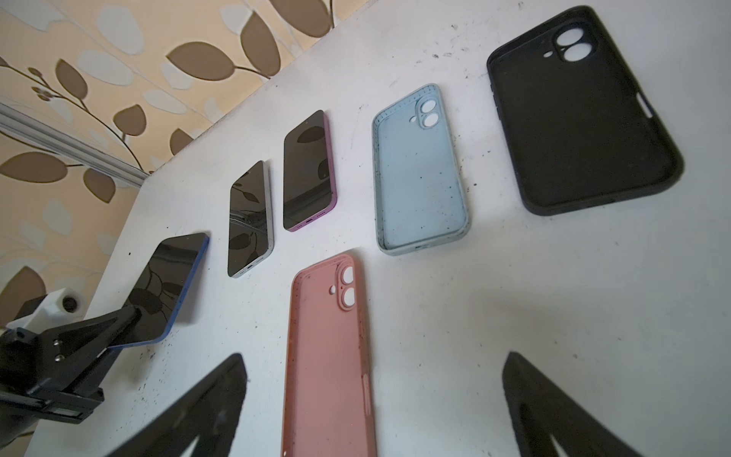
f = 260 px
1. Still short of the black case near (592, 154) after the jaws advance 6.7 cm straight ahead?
yep
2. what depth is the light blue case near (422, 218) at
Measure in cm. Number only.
20.4
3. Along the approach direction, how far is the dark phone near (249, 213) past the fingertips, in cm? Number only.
23.9
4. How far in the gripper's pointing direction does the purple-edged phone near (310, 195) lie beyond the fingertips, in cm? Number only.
20.1
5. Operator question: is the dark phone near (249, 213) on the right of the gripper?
nope
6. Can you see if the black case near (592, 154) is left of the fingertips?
nope
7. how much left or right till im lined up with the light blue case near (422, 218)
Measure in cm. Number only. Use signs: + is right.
4.0
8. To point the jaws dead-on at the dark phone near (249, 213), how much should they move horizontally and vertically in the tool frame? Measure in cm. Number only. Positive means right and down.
(-15.7, 5.1)
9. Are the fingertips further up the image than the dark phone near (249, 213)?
nope
